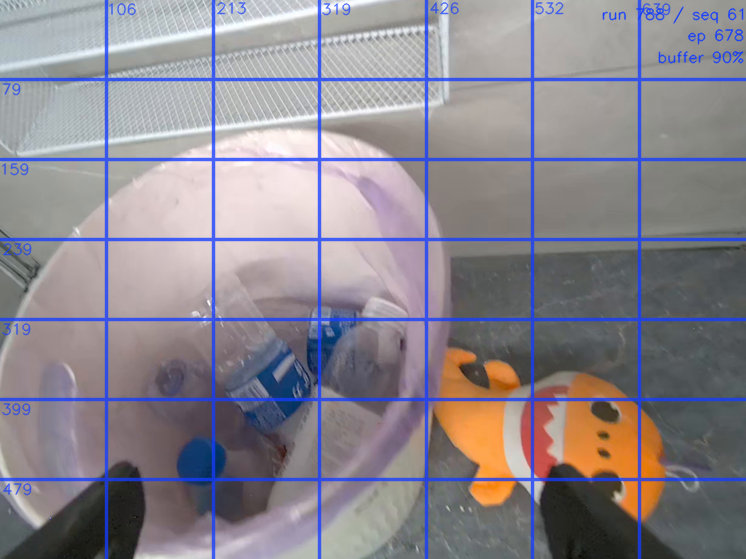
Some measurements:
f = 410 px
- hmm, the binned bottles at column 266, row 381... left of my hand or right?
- left
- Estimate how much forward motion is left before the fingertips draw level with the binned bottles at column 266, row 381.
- 19.6 centimetres
